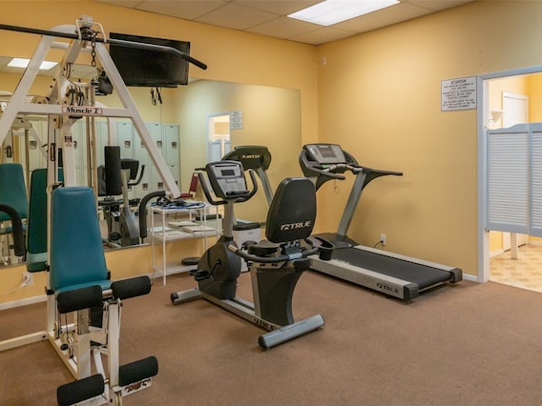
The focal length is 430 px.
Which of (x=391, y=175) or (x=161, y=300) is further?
(x=391, y=175)

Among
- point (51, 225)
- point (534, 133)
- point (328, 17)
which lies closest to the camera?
point (51, 225)

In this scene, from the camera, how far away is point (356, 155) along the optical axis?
5644mm

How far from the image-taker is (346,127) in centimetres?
573

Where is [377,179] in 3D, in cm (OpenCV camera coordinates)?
(132, -29, 539)

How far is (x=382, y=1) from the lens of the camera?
435 cm

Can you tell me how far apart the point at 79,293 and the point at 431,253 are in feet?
12.8

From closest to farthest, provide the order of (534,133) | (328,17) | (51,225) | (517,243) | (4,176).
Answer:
(51,225)
(4,176)
(534,133)
(328,17)
(517,243)

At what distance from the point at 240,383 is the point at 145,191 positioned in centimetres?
296

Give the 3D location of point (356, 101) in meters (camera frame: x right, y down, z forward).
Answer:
(1.10, -1.31, 5.58)

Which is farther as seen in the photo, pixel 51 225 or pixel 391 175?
pixel 391 175

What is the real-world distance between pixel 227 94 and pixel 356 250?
2.50 m

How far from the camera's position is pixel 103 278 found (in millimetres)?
2474

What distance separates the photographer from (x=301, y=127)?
601cm

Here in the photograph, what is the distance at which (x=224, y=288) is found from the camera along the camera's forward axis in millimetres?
3784

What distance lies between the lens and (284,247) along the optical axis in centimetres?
311

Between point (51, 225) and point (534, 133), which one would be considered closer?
point (51, 225)

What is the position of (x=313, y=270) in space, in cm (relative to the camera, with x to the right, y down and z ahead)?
(49, 77, 499)

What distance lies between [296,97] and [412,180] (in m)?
1.98

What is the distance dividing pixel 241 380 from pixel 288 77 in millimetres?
4219

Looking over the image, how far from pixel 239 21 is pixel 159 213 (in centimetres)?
233

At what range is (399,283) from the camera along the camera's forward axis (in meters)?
3.91

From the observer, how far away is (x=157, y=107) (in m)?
4.82
